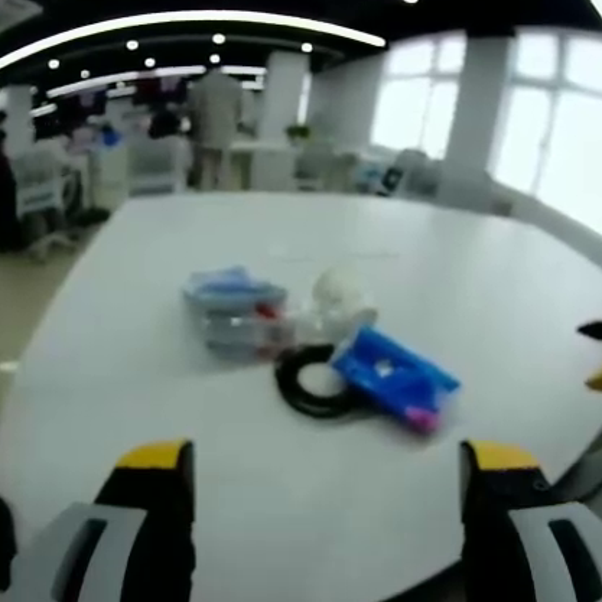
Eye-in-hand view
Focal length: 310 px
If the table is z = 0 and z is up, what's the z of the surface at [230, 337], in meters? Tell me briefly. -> Its height is 0.021 metres.
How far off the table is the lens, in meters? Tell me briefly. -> The camera is at 0.253 metres.
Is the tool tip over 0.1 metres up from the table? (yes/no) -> yes
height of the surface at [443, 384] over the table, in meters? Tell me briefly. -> It's 0.032 metres up.
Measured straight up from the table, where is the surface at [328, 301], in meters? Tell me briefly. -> Its height is 0.033 metres.
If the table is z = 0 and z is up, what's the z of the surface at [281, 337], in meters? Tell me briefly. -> It's 0.023 metres up.
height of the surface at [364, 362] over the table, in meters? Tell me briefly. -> Its height is 0.032 metres.
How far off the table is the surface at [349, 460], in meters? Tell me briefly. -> It's 0.000 metres up.
